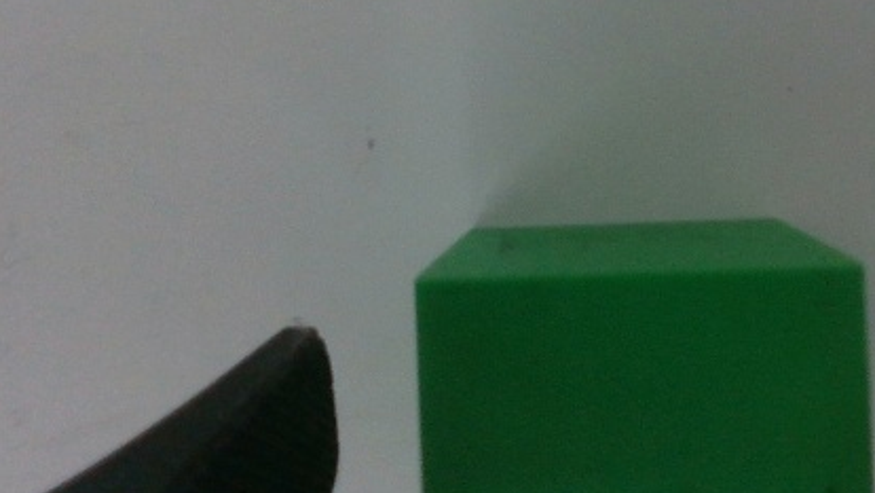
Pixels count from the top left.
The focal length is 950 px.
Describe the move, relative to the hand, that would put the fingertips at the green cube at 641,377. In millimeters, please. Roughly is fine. 2 mm right / 14 mm up / 13 mm back.
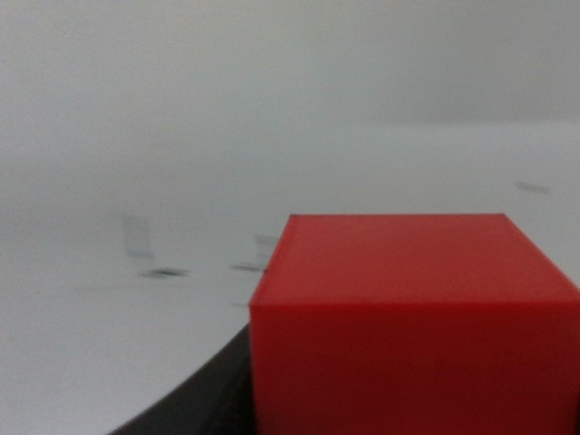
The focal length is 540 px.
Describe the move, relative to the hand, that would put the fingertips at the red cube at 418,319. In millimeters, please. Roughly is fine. 1 mm right / 29 mm up / 29 mm back.
